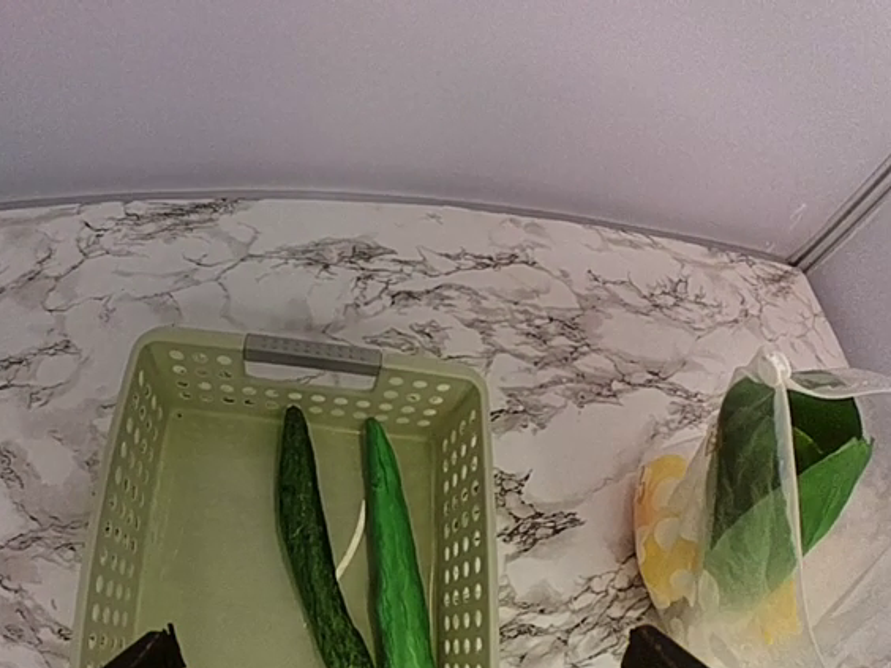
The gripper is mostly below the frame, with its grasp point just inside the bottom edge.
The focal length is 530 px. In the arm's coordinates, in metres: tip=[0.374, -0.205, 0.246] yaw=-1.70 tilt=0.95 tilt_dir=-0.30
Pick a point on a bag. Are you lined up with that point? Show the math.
Bag: pixel (762, 521)
Where the gripper would land if it went straight down: (315, 659)
Offset right in the picture ≈ 0.192 m
Offset up in the picture ≈ 0.044 m
Picture right, in the arm's axes = (cos(yaw), sin(yaw)) = (cos(-1.70), sin(-1.70)) = (-0.129, -0.992)
Picture up, in the arm's axes = (-sin(yaw), cos(yaw)) = (0.992, -0.129)
Move = offset right * picture right + offset up * picture up = 0.192 * (-0.129, -0.992) + 0.044 * (0.992, -0.129) = (0.019, -0.196) m
Target = tip + move = (0.374, -0.205) + (0.019, -0.196) = (0.393, -0.401) m
Distance to move = sqrt(0.019^2 + (-0.196)^2) = 0.197 m
Lined up (within 0.02 m)? 0.197 >= 0.02, so no
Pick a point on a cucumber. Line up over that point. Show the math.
Cucumber: pixel (345, 654)
Where the gripper would land if it went straight down: (315, 659)
Offset right in the picture ≈ 0.015 m
Offset up in the picture ≈ 0.004 m
Picture right, in the arm's axes = (cos(yaw), sin(yaw)) = (cos(-1.70), sin(-1.70)) = (-0.129, -0.992)
Picture up, in the arm's axes = (-sin(yaw), cos(yaw)) = (0.992, -0.129)
Move = offset right * picture right + offset up * picture up = 0.015 * (-0.129, -0.992) + 0.004 * (0.992, -0.129) = (0.002, -0.015) m
Target = tip + move = (0.374, -0.205) + (0.002, -0.015) = (0.376, -0.220) m
Distance to move = sqrt(0.002^2 + (-0.015)^2) = 0.015 m
Lined up already (within 0.02 m)? 0.015 < 0.02, so yes
